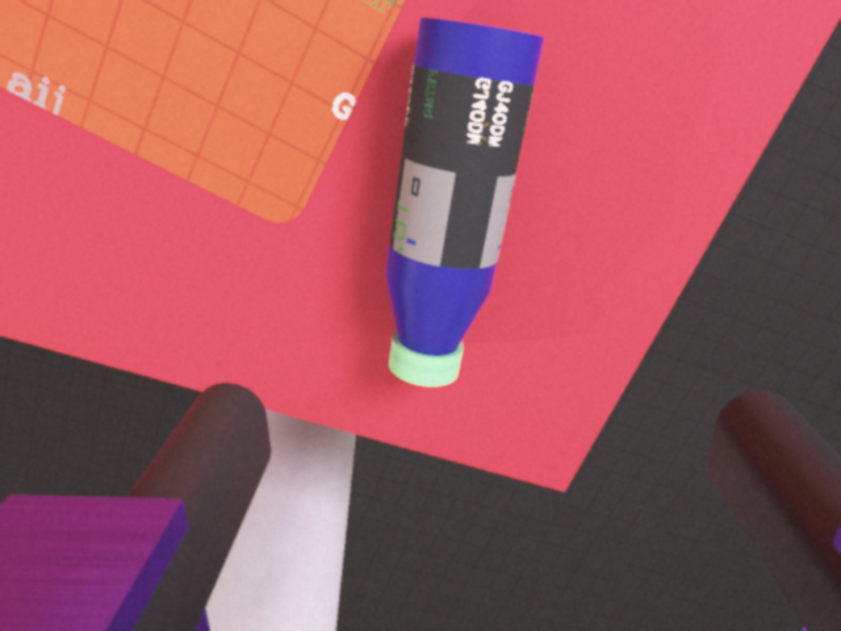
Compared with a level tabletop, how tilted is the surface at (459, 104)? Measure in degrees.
15
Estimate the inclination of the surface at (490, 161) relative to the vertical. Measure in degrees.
67
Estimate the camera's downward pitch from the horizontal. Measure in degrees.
65
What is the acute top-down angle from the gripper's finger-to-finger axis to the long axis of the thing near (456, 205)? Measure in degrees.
81
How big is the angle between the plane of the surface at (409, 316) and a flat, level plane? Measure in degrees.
41
